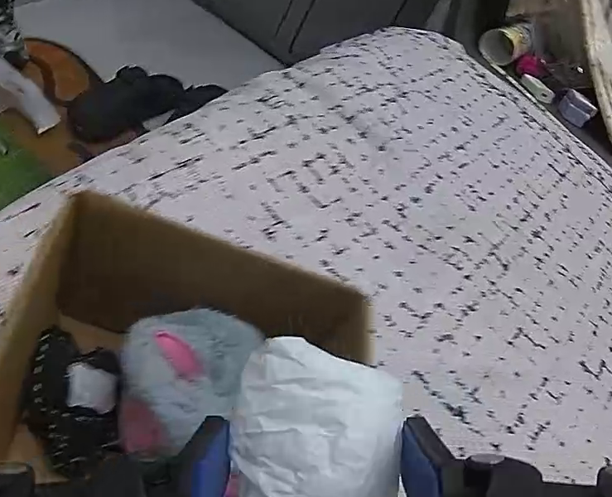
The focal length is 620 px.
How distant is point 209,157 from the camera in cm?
44.6

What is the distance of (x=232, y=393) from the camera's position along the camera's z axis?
0.263 m

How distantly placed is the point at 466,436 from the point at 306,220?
0.193 metres

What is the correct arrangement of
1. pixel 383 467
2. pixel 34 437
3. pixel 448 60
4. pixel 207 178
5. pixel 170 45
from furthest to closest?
pixel 170 45 → pixel 448 60 → pixel 207 178 → pixel 34 437 → pixel 383 467

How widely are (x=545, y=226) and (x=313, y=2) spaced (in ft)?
3.417

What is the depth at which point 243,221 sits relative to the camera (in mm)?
430

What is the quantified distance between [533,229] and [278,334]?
0.359 m

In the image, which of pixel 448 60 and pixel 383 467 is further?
pixel 448 60

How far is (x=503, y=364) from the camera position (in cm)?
42.4

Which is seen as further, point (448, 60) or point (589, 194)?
point (448, 60)

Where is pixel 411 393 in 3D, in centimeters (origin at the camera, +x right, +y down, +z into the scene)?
(6.8, 9.4, 38.9)

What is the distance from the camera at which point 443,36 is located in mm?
811

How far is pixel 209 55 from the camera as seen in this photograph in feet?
4.703

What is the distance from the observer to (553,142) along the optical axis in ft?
2.361

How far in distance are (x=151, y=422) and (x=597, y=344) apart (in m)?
0.390

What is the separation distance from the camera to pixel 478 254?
0.496 m

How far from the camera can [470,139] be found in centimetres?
62.9

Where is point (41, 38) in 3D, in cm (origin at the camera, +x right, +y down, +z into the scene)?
(-58.1, -46.8, 121.5)

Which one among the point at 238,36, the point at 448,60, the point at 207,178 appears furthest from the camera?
the point at 238,36

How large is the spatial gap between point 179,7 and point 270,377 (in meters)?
1.590

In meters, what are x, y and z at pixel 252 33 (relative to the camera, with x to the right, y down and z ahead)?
(-0.141, -0.568, 1.555)

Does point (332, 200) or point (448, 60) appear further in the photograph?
point (448, 60)

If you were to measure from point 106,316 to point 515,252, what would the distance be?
360 millimetres
